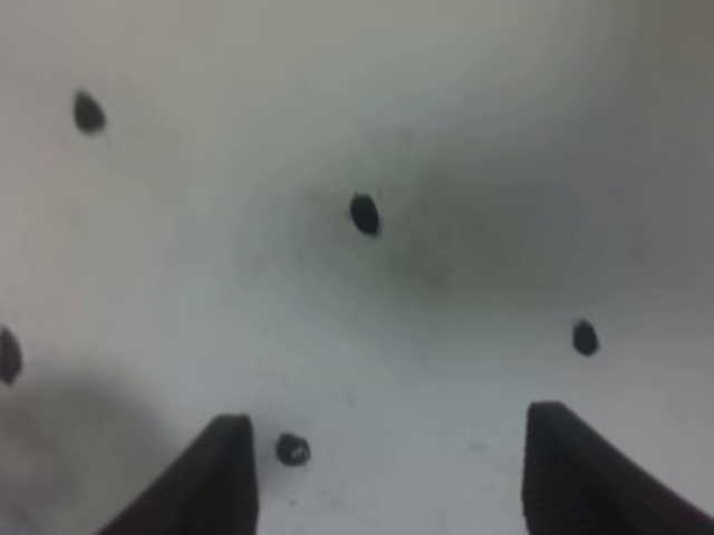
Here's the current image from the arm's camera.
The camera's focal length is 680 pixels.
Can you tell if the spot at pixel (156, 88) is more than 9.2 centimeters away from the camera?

yes

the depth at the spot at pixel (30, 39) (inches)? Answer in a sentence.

The camera is separated from the spot at pixel (30, 39) by 7.6 inches.

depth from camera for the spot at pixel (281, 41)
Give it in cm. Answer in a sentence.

Along the camera's viewing axis, the spot at pixel (281, 41) is 19.7 centimeters out.

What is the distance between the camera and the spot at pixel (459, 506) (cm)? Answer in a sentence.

The distance between the lens and the spot at pixel (459, 506) is 20.2 centimeters.

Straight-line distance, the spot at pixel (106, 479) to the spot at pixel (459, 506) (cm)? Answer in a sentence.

distance from the spot at pixel (106, 479) to the spot at pixel (459, 506) is roughly 10.2 centimeters

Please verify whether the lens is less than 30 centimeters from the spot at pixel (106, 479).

yes

